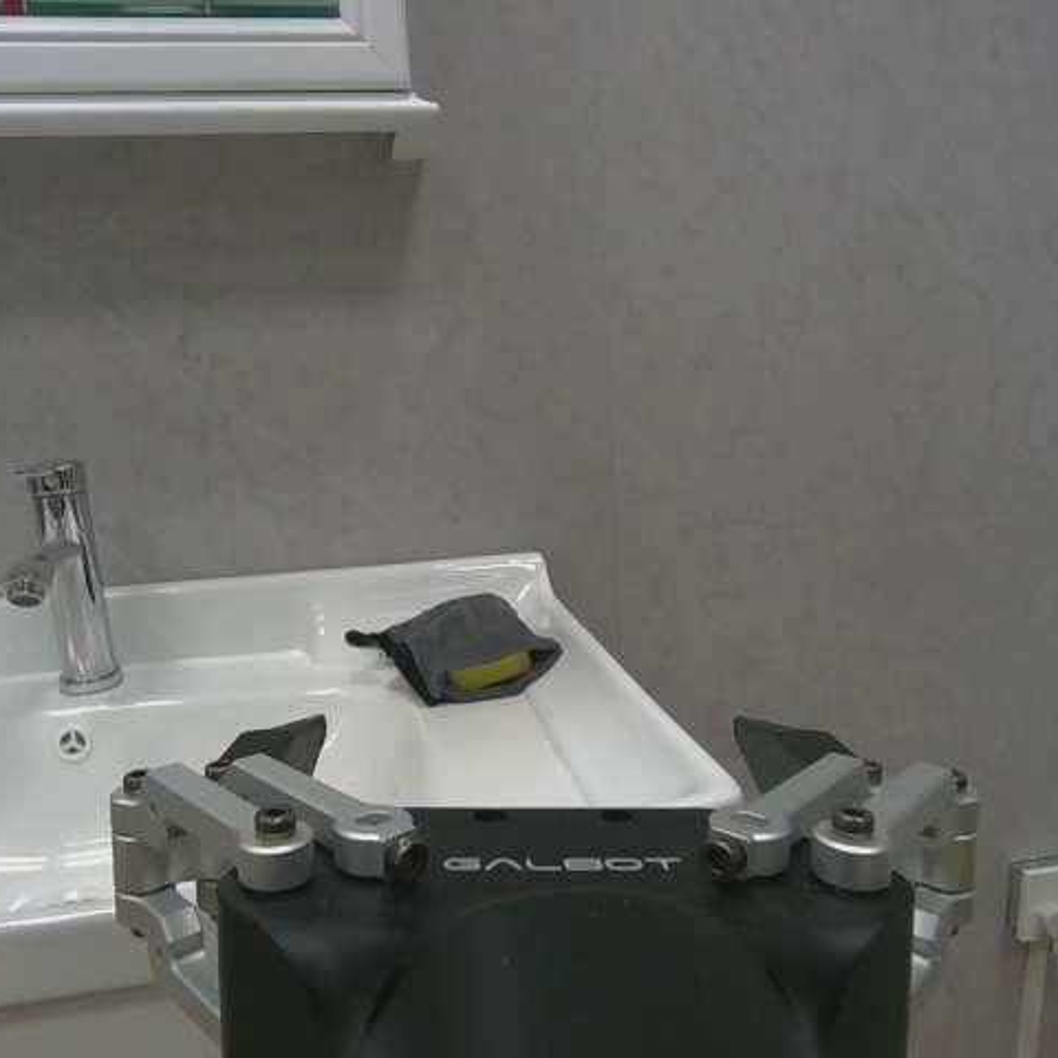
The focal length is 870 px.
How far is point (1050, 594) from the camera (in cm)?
93.2
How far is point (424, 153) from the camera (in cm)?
75.1
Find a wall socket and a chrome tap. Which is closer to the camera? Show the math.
Wall socket: at (1052, 882), depth: about 95.5 cm
Chrome tap: at (56, 490), depth: about 66.9 cm
Comparison: 66.9 < 95.5
Closer to the camera: chrome tap
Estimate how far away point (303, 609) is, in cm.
77.8
